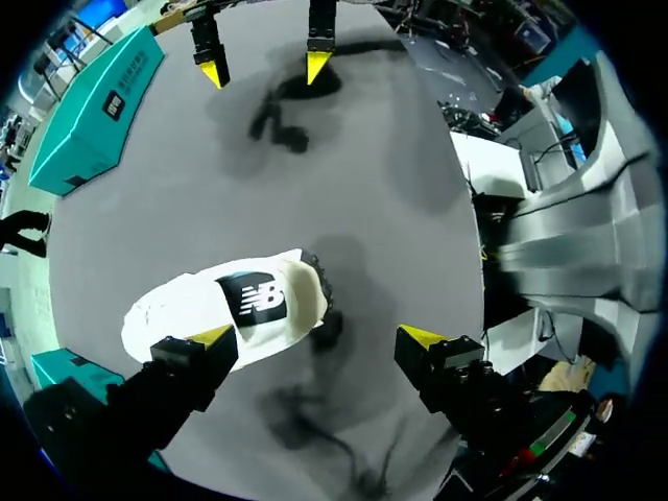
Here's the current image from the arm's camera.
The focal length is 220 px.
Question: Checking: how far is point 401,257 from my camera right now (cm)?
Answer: Estimated at 27.3 centimeters.

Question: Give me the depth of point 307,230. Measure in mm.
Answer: 268 millimeters, roughly.

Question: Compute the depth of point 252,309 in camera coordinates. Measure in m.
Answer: Roughly 0.218 meters from the viewpoint.

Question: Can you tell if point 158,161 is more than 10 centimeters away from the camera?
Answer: Yep.

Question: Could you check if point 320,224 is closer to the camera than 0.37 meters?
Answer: Yep.

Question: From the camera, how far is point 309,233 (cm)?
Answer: Close to 26.8 centimeters.

